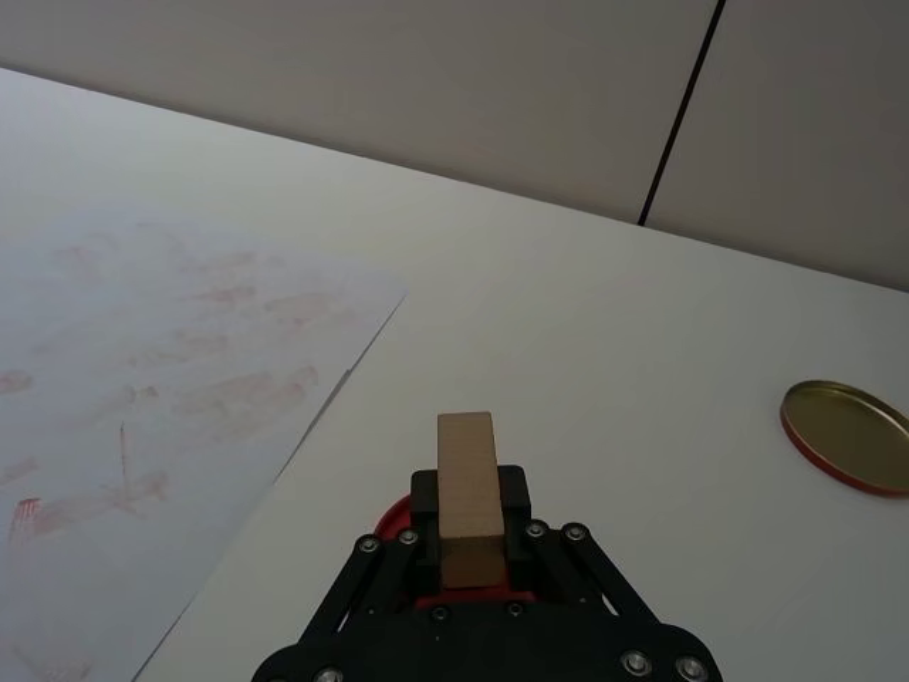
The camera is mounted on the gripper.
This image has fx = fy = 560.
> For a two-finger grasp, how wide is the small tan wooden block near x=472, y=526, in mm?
17 mm
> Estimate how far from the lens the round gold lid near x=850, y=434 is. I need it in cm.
25.8 cm
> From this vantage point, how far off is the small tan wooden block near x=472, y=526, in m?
0.156 m
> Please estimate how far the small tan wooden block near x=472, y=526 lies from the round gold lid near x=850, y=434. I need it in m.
0.207 m
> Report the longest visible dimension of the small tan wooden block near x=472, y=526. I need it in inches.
2.0 in
